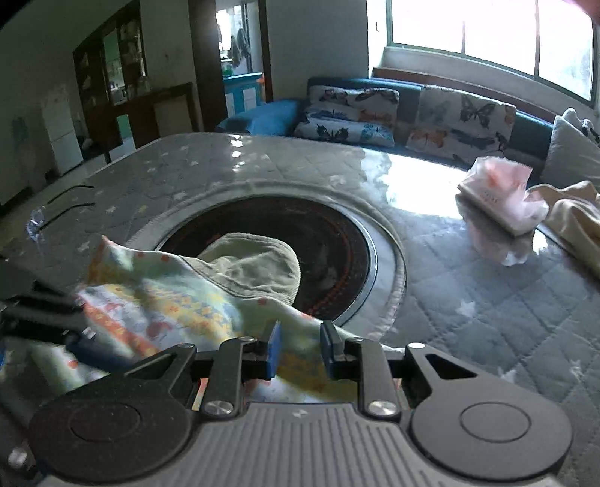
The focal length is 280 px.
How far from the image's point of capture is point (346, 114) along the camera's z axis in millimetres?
1566

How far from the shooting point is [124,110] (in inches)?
91.52

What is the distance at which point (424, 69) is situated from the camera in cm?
176.2

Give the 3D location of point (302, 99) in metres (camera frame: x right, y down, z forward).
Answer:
(0.015, -1.160, 1.784)

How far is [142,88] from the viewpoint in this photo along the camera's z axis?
226.8cm

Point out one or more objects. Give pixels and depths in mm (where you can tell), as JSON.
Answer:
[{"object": "cream garment", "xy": [574, 217]}, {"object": "quilted grey table cover", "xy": [488, 300], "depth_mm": 207}]

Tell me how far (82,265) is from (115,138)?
4.489 metres

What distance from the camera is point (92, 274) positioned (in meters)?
0.225

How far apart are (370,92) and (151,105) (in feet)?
7.895

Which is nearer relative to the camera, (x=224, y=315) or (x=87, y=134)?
(x=224, y=315)

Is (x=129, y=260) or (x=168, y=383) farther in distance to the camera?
(x=129, y=260)

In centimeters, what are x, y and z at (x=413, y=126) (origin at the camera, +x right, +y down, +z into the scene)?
(69.5, -81.9, 148.2)

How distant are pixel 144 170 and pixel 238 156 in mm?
209

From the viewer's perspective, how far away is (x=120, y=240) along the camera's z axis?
307 mm

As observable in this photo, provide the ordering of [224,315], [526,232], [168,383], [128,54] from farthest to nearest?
1. [128,54]
2. [526,232]
3. [224,315]
4. [168,383]

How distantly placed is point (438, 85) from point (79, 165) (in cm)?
479.2

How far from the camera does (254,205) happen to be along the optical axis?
1.140ft

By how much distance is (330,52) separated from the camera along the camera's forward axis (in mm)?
1579
